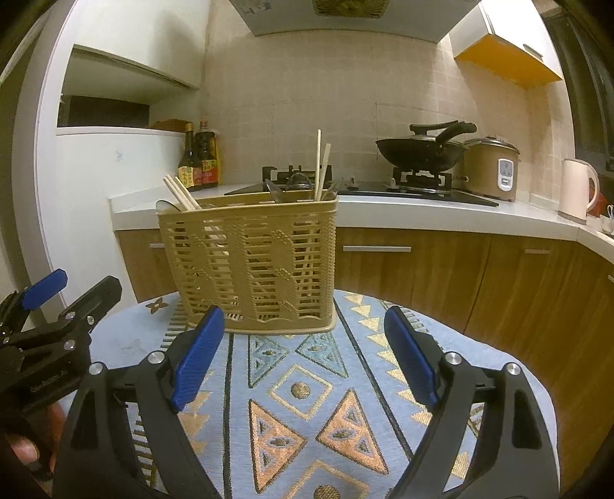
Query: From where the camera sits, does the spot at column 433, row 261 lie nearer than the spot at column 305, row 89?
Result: yes
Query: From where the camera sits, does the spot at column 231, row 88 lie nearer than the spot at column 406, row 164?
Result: no
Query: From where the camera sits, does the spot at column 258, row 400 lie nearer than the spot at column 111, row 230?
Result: yes
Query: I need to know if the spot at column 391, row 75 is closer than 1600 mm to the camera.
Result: yes
